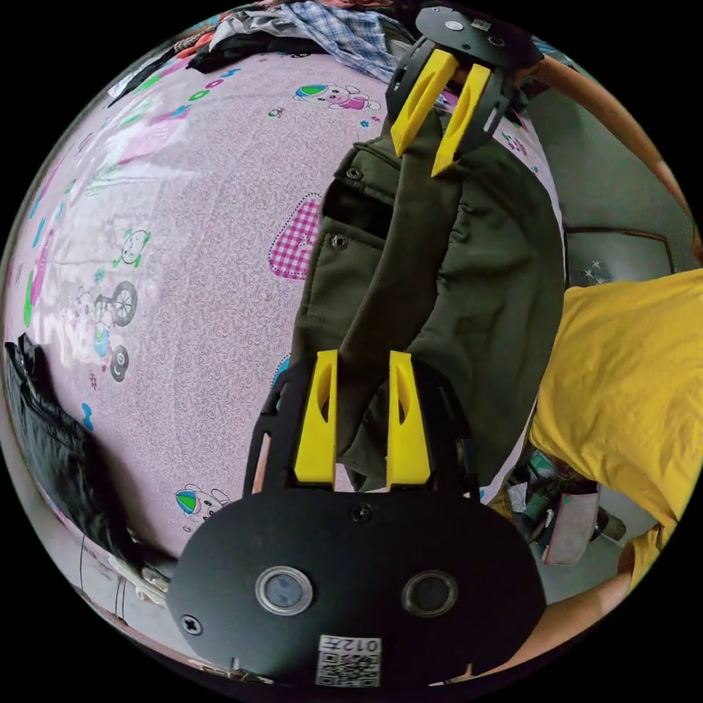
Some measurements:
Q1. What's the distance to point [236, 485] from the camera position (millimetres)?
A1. Close to 220mm.

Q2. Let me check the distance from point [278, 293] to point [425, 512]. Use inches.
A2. My estimate is 8.4in.

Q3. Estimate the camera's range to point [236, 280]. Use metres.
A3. Close to 0.185m.

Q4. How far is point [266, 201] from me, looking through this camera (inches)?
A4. About 6.9in from the camera.

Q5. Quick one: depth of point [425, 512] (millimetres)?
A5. Depth: 45mm.

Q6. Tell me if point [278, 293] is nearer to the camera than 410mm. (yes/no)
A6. yes

